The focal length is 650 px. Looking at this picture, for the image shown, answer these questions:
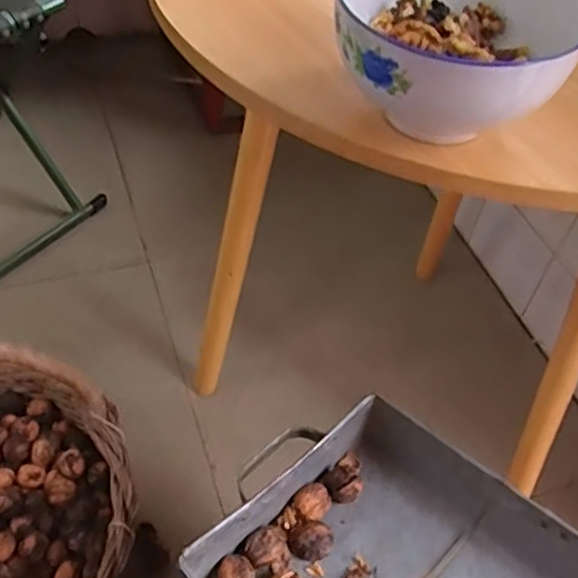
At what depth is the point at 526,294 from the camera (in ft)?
3.706

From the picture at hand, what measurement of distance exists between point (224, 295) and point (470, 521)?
407 millimetres

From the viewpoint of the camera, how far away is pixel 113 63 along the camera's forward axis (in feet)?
5.554

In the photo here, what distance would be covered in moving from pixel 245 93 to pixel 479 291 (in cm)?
83.9

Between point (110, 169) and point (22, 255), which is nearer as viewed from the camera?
point (22, 255)

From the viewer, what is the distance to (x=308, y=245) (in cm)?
116.6

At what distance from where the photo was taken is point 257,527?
55.3cm

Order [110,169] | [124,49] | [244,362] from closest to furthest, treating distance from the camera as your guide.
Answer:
1. [244,362]
2. [110,169]
3. [124,49]

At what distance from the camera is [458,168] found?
0.386m

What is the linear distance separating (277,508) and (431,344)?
616mm

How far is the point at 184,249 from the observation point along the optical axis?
122.6 cm

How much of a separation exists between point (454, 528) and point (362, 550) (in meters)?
0.090

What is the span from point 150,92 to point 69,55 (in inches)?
9.63

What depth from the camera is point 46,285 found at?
1155 mm

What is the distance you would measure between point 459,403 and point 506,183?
72.6 centimetres

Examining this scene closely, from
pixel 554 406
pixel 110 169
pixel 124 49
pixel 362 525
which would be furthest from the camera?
pixel 124 49

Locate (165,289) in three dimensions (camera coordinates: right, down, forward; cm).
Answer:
(-21.6, 0.4, 116.3)

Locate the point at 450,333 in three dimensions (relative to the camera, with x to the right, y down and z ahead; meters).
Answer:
(0.281, 0.079, 1.130)

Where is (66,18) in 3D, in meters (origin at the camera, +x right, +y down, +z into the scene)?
(-0.538, -0.649, 1.689)

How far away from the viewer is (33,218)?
1250mm

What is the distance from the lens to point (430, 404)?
104.4 cm

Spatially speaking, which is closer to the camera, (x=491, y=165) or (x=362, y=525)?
(x=491, y=165)

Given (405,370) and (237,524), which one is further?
(405,370)
